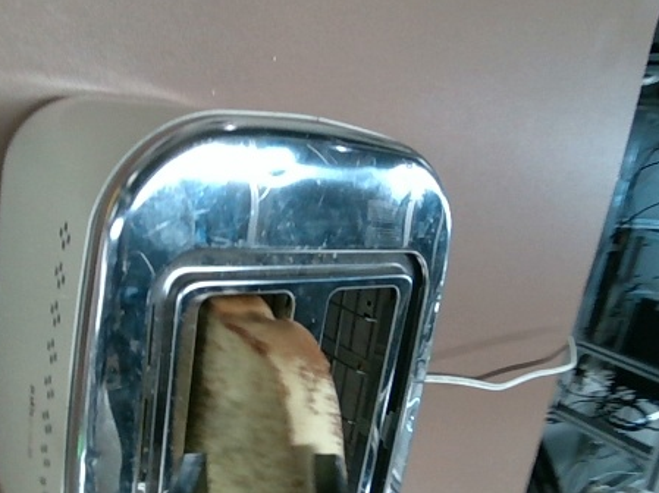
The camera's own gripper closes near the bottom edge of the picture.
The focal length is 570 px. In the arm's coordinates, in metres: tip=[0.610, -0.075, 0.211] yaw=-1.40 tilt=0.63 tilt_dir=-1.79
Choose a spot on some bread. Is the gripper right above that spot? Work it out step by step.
Bread: at (261, 467)
Going straight down, the gripper lands at: (228, 450)
Error right in the image ≈ 0.007 m
Error up in the image ≈ -0.003 m
Image right, in the arm's axes = (cos(yaw), sin(yaw)) = (cos(-1.40), sin(-1.40)) = (0.170, -0.985)
Image up, in the arm's axes = (-sin(yaw), cos(yaw)) = (0.985, 0.170)
Move = error right × image right + error up × image up = 0.007 × (0.170, -0.985) + (-0.003) × (0.985, 0.170) = (-0.002, -0.007) m
Target = tip + move = (0.610, -0.075) + (-0.002, -0.007) = (0.608, -0.082) m
Length of the move = √((-0.002)² + (-0.007)²) = 0.007 m
Lined up (within 0.02 m)? 0.007 < 0.02, so yes
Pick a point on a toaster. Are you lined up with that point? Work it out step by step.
Toaster: at (46, 366)
Going straight down, the gripper lands at: (228, 450)
Error right in the image ≈ -0.041 m
Error up in the image ≈ 0.018 m
Image right, in the arm's axes = (cos(yaw), sin(yaw)) = (cos(-1.40), sin(-1.40)) = (0.170, -0.985)
Image up, in the arm's axes = (-sin(yaw), cos(yaw)) = (0.985, 0.170)
Move = error right × image right + error up × image up = -0.041 × (0.170, -0.985) + 0.018 × (0.985, 0.170) = (0.011, 0.043) m
Target = tip + move = (0.610, -0.075) + (0.011, 0.043) = (0.621, -0.032) m
Length of the move = √(0.011² + 0.043²) = 0.044 m
Lined up (within 0.02 m)? 0.044 ≥ 0.02, so no
